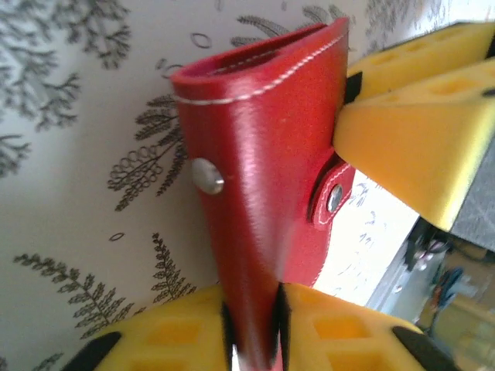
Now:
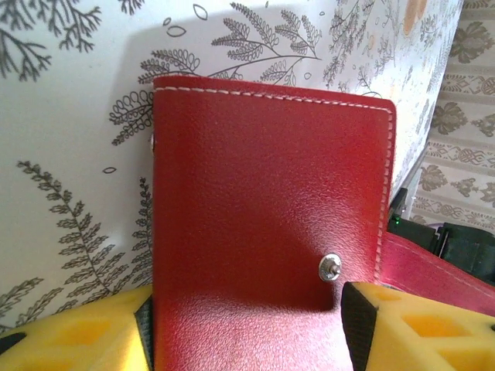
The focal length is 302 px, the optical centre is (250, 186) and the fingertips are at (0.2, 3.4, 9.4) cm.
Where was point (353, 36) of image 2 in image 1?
[396, 11]
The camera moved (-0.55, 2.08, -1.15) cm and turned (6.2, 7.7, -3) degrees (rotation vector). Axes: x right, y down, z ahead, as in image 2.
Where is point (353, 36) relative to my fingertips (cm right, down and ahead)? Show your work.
Match in image 1: (396, 11)
Lens distortion: small
With the camera's turn undone = (396, 11) rotated by (-6.2, -7.7, 3) degrees = (350, 66)
Parallax in y = 66 - 36 = 30 px
Pixels from centre = 66 - 186 = -120 px
Depth = (focal length * move down - pixels from centre * move ahead) / parallax = (302 * 2.08 - (-120) * (-1.15)) / 30 = (628.16 - 138) / 30 = 490.16 / 30 = 16.3 cm
Right of the camera = (x - centre x) * depth / focal length = (353 - 250) * 16.3 / 302 = 5.6 cm
Down from the camera = (y - centre y) * depth / focal length = (36 - 186) * 16.3 / 302 = -8.1 cm
Offset = (right, down, depth) - fingertips = (5.6, -8.1, 16.3) - (0.2, 3.4, 9.4) = (5.4, -11.5, 6.9) cm
Would the fingertips close on that exact spot? no
